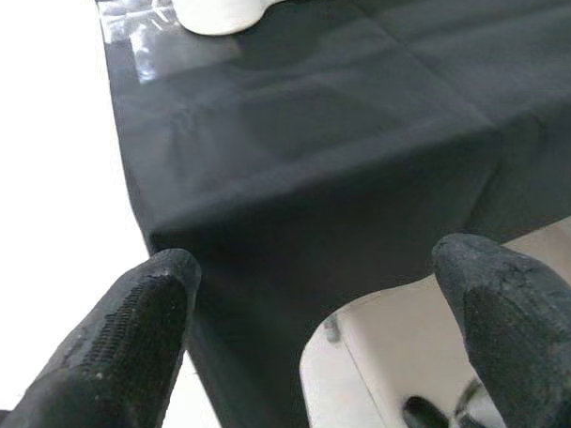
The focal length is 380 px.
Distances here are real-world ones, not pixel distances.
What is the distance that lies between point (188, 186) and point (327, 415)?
724 millimetres

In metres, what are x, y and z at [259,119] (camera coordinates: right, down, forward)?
(-0.013, -0.048, 0.196)

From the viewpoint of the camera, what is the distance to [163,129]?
196mm

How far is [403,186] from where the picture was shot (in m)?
0.184

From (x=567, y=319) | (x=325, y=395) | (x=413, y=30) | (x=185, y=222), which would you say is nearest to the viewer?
(x=567, y=319)

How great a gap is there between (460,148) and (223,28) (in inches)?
6.42

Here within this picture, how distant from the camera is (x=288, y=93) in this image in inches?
8.21

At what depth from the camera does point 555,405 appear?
0.057m

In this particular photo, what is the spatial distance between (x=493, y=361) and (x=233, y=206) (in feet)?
0.374

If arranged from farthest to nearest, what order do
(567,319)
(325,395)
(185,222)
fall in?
(325,395) → (185,222) → (567,319)

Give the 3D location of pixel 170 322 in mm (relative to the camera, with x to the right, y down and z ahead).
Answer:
(-24, 23, 80)

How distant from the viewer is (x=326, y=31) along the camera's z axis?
243 millimetres

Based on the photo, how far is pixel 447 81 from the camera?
20.6 centimetres

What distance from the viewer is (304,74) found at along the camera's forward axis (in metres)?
0.218

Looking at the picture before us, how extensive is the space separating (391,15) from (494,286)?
23.1 cm

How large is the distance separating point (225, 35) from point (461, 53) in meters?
0.147

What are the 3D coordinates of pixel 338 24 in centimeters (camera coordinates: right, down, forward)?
(3.5, -12.3, 24.7)

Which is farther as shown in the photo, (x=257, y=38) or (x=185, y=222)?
(x=257, y=38)

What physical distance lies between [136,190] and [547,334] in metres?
0.158

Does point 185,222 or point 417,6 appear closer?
point 185,222

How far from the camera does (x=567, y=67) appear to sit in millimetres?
206

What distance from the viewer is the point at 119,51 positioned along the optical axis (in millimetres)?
249
